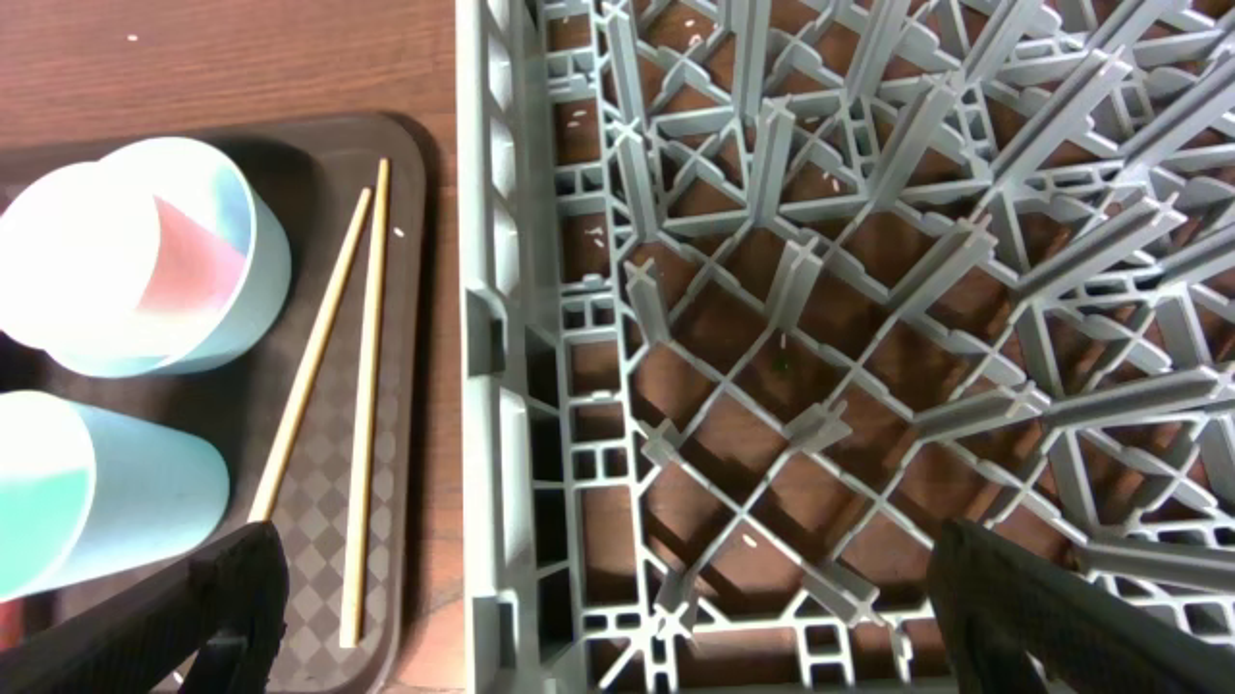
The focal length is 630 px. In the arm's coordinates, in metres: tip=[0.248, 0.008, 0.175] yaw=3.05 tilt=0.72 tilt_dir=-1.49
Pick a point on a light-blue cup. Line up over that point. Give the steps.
Light-blue cup: pixel (112, 480)
Spot straight below the gripper: (677, 539)
Offset right in the image ≈ -0.209 m
Offset up in the image ≈ 0.020 m
Image right, in the arm's axes = (cos(yaw), sin(yaw)) = (cos(3.05), sin(3.05)) = (-0.996, 0.091)
Image up, in the arm's axes = (-sin(yaw), cos(yaw)) = (-0.091, -0.996)
Move = offset right × image right + offset up × image up = -0.209 × (-0.996, 0.091) + 0.020 × (-0.091, -0.996) = (0.206, -0.039) m
Target = tip + move = (0.248, 0.008) + (0.206, -0.039) = (0.454, -0.031) m
Distance to move = √(0.206² + (-0.039)²) = 0.210 m
Already lined up (within 0.02 m)? 0.210 ≥ 0.02, so no
